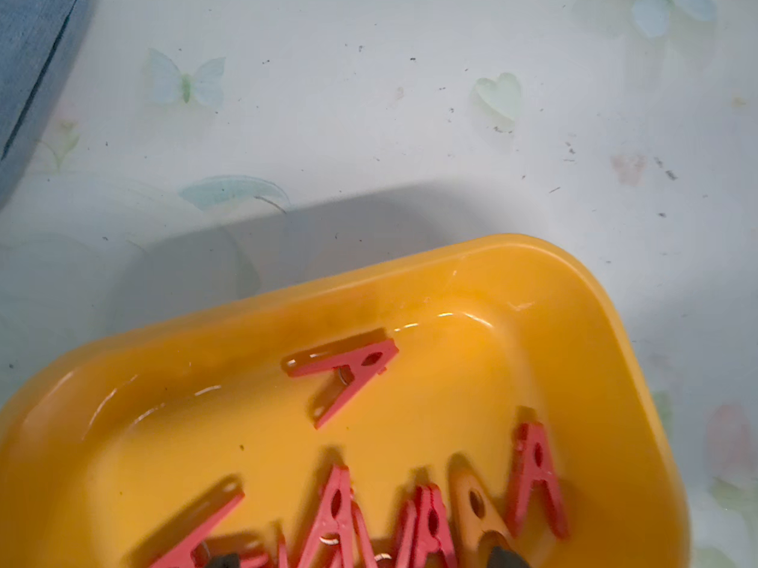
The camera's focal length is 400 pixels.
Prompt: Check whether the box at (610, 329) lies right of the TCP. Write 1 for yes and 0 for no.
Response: 1

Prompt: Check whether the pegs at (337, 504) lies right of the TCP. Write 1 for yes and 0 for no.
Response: 0

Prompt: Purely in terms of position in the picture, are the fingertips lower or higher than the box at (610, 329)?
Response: In the picture, the fingertips appear lower than the box at (610, 329).

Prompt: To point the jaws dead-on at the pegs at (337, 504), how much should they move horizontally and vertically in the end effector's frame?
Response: It's 1.3 centimeters to the left and 7.1 centimeters down in the gripper's frame.

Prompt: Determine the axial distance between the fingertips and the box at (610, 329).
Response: 8.7 centimeters in the pointing direction.

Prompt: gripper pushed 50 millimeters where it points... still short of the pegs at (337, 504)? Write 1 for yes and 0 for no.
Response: 1

